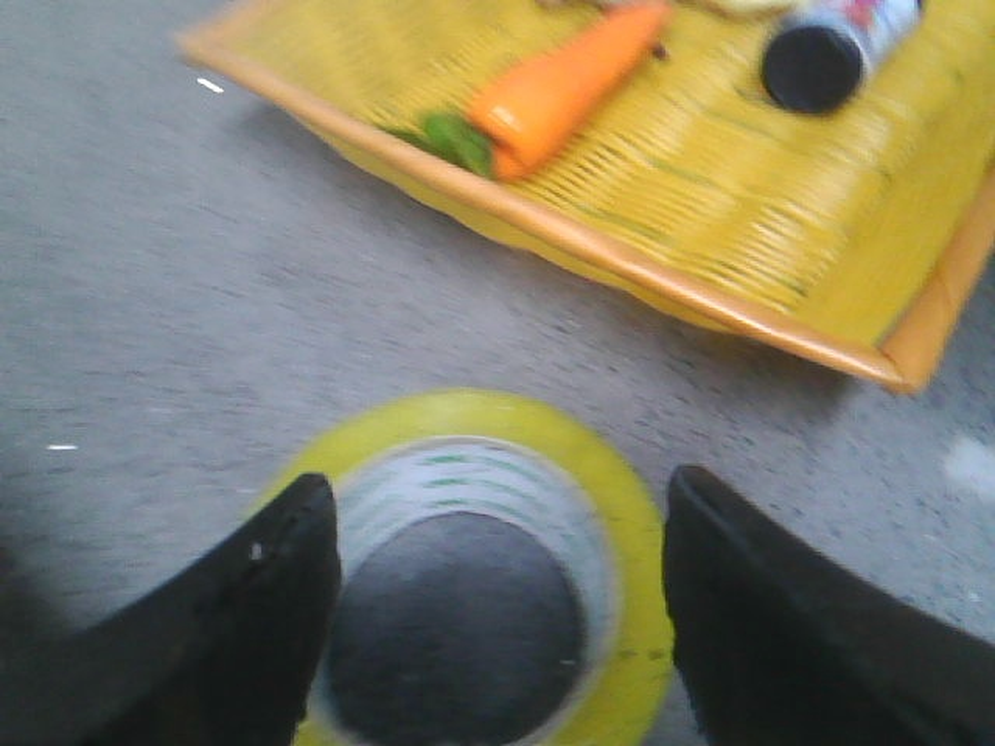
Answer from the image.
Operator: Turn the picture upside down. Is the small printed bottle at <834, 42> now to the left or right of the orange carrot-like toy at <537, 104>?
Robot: left
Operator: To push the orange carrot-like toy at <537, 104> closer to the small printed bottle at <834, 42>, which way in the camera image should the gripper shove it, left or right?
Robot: right
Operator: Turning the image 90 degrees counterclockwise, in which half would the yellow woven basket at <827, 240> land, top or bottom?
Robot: top
